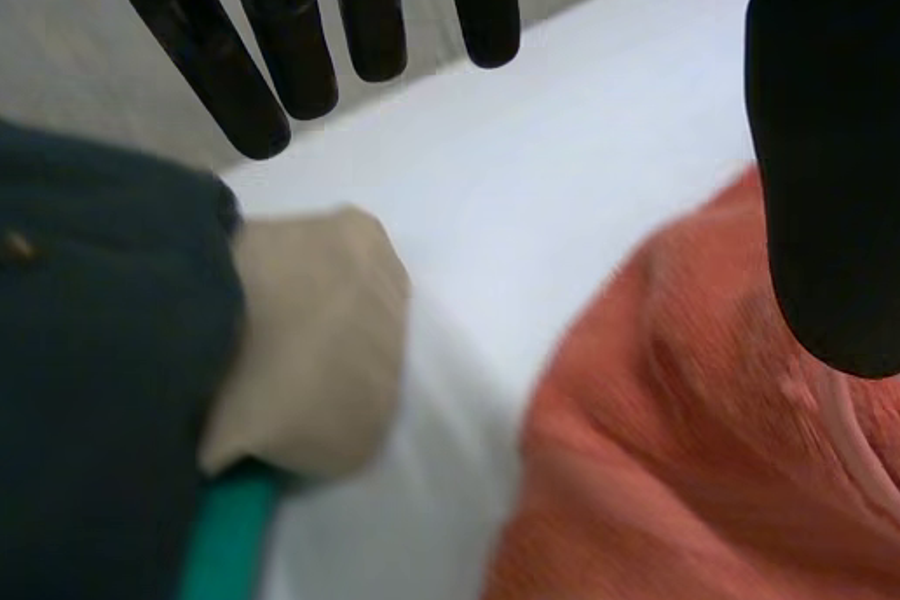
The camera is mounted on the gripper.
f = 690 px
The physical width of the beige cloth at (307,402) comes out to 0.07 m.
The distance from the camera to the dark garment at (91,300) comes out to 0.26 m.
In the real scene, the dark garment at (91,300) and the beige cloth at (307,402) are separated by 0.09 m, point to point.
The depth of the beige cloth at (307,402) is 0.26 m.
